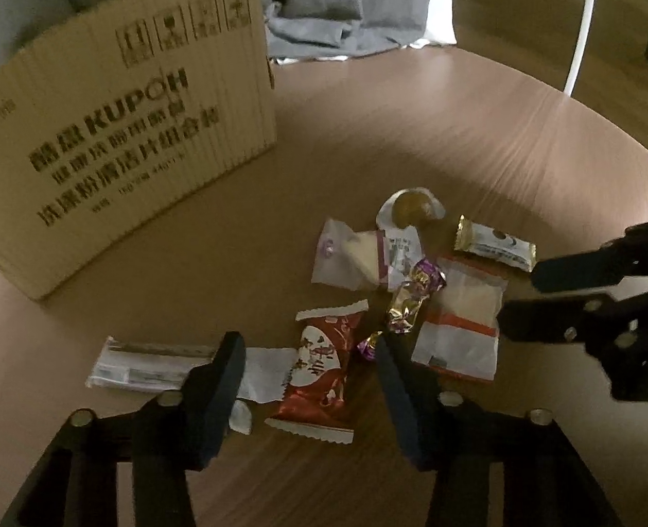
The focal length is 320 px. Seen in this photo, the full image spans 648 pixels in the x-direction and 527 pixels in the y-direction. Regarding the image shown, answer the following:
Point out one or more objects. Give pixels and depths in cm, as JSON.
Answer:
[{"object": "white paper slip", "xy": [149, 363], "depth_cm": 12.4}, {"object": "cardboard box", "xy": [108, 166], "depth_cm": 14.8}, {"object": "gold-purple candy", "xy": [410, 298], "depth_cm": 14.5}, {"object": "red packet", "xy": [323, 372], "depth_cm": 12.0}, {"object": "white-gold bar", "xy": [493, 244], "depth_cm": 16.8}, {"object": "round wooden table", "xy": [469, 139], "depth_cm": 25.2}]

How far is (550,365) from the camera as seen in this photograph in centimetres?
13.2

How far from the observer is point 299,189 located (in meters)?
0.211

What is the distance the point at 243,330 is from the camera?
5.95 inches

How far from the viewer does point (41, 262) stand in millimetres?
144

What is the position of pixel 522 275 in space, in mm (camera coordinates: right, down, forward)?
(120, 8, 164)

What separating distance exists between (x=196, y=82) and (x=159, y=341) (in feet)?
0.487

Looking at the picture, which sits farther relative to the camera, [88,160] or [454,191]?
[454,191]

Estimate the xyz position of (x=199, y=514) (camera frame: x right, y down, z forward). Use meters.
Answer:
(-0.052, 0.109, 0.097)

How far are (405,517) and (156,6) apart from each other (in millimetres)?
264

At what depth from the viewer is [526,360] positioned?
0.135 m

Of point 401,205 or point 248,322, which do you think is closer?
point 248,322

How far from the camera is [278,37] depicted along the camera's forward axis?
362 millimetres

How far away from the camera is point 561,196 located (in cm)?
20.9

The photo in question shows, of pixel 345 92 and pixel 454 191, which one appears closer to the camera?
pixel 454 191

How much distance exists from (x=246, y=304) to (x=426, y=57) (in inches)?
18.30

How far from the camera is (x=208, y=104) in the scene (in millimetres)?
171

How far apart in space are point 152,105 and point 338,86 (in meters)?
0.235
